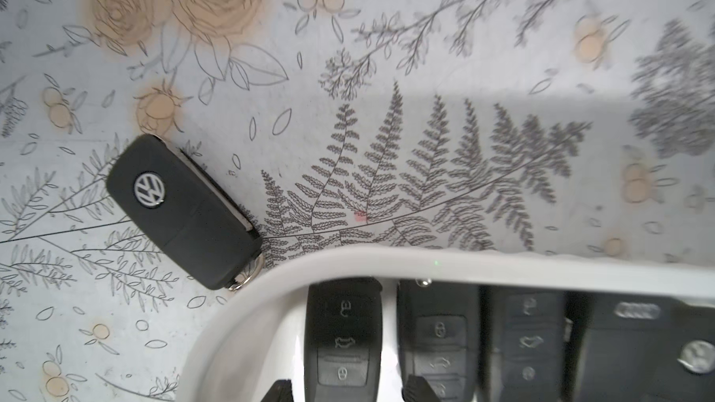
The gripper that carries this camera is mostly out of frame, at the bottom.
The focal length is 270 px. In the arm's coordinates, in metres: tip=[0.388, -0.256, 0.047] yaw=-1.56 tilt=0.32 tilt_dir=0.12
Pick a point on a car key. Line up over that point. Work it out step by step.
Car key: at (343, 353)
Going straight down, the gripper lands at: (347, 360)
Offset right in the image ≈ -0.002 m
Offset up in the image ≈ 0.003 m
Image right, in the arm's axes = (cos(yaw), sin(yaw)) = (cos(-1.56), sin(-1.56)) = (0.011, -1.000)
Image up, in the arm's axes = (-sin(yaw), cos(yaw)) = (1.000, 0.011)
Move = offset right × image right + offset up × image up = -0.002 × (0.011, -1.000) + 0.003 × (1.000, 0.011) = (0.003, 0.002) m
New position = tip + move = (0.388, -0.256) + (0.003, 0.002) = (0.391, -0.254) m
Length of the move = √(0.003² + 0.002²) = 0.004 m
Lined up before the move (within 0.02 m)? 0.004 < 0.02, so yes
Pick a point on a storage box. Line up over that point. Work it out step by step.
Storage box: at (225, 327)
Going straight down, the gripper lands at: (347, 360)
Offset right in the image ≈ -0.028 m
Offset up in the image ≈ 0.035 m
Image right, in the arm's axes = (cos(yaw), sin(yaw)) = (cos(-1.56), sin(-1.56)) = (0.011, -1.000)
Image up, in the arm's axes = (-sin(yaw), cos(yaw)) = (1.000, 0.011)
Move = offset right × image right + offset up × image up = -0.028 × (0.011, -1.000) + 0.035 × (1.000, 0.011) = (0.035, 0.028) m
New position = tip + move = (0.388, -0.256) + (0.035, 0.028) = (0.423, -0.228) m
Length of the move = √(0.035² + 0.028²) = 0.045 m
Lined up before the move (within 0.02 m)? 0.045 ≥ 0.02, so no
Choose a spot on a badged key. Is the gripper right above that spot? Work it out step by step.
Badged key: at (184, 212)
Going straight down, the gripper lands at: (347, 360)
Offset right in the image ≈ -0.066 m
Offset up in the image ≈ 0.058 m
Image right, in the arm's axes = (cos(yaw), sin(yaw)) = (cos(-1.56), sin(-1.56)) = (0.011, -1.000)
Image up, in the arm's axes = (-sin(yaw), cos(yaw)) = (1.000, 0.011)
Move = offset right × image right + offset up × image up = -0.066 × (0.011, -1.000) + 0.058 × (1.000, 0.011) = (0.057, 0.067) m
New position = tip + move = (0.388, -0.256) + (0.057, 0.067) = (0.445, -0.189) m
Length of the move = √(0.057² + 0.067²) = 0.088 m
Lined up (within 0.02 m)? 0.088 ≥ 0.02, so no
